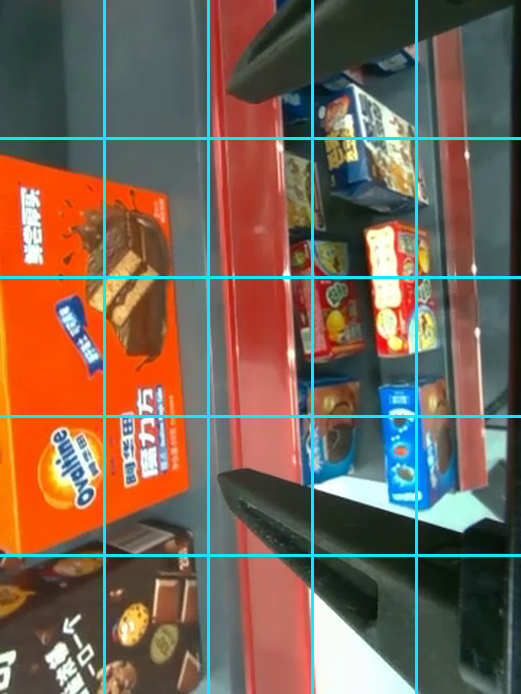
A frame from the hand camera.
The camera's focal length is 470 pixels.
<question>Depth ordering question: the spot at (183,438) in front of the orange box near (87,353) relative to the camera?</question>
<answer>no</answer>
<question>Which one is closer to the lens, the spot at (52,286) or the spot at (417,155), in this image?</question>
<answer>the spot at (52,286)</answer>
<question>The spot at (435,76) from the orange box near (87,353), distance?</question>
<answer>51.4 cm</answer>
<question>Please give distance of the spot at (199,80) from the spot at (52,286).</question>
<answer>12.9 cm</answer>
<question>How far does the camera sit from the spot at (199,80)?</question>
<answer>23.6 cm</answer>
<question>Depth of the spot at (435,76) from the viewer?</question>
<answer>51.6 cm</answer>
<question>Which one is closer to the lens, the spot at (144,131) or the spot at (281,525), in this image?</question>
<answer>the spot at (281,525)</answer>
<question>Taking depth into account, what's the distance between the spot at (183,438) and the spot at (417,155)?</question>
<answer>43.9 cm</answer>
